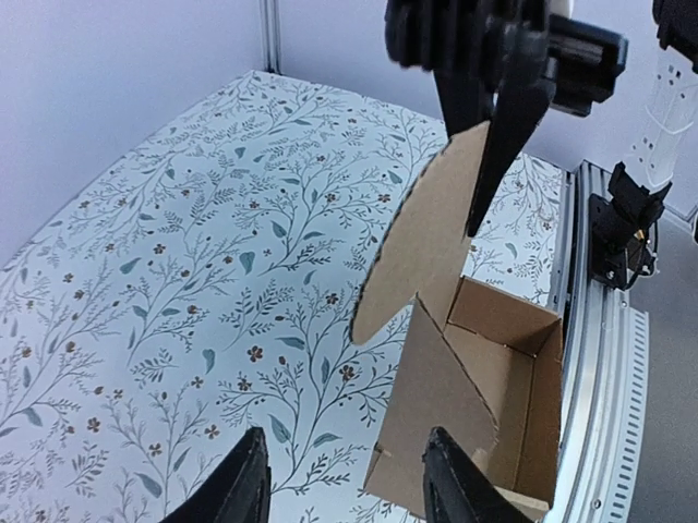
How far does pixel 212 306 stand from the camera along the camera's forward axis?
1.309 feet

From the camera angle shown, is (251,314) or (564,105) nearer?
(564,105)

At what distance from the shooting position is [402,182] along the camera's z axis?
21.38 inches

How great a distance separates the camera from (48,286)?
0.395 m

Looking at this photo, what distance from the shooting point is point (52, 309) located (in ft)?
1.228

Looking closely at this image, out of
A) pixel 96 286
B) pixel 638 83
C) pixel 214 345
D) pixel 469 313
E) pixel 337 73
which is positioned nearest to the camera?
pixel 469 313

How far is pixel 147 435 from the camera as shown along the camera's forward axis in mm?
303

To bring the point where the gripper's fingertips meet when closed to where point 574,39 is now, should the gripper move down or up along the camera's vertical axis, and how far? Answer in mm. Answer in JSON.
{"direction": "up", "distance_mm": 133}

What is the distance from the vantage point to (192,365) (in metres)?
0.353

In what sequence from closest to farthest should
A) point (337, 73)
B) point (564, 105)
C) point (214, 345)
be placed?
point (564, 105), point (214, 345), point (337, 73)

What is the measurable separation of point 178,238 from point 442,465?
1.505 feet

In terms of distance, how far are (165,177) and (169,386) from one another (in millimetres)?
339

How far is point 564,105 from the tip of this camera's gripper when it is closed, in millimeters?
173

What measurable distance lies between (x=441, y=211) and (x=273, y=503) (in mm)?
301

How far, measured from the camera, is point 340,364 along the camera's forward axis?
0.367 metres

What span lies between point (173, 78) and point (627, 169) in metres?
0.756

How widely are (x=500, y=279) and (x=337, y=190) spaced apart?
254 mm

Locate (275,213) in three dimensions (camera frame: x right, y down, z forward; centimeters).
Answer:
(-9.4, -5.7, 49.1)

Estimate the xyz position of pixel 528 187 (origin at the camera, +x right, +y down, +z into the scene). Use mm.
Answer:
(303, -112, 560)

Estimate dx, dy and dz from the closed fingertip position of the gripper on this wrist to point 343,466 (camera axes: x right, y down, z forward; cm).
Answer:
(-0.3, 14.0, 21.0)

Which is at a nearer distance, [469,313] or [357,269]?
[469,313]

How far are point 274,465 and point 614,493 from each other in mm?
360

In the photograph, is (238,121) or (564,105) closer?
(564,105)

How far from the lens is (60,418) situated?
295mm

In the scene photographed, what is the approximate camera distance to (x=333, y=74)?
0.775 m

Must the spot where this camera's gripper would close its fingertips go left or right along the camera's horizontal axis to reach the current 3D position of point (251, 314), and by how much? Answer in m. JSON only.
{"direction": "left", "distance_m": 0.104}

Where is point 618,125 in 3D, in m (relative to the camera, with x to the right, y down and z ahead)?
(0.522, -0.248, 0.549)
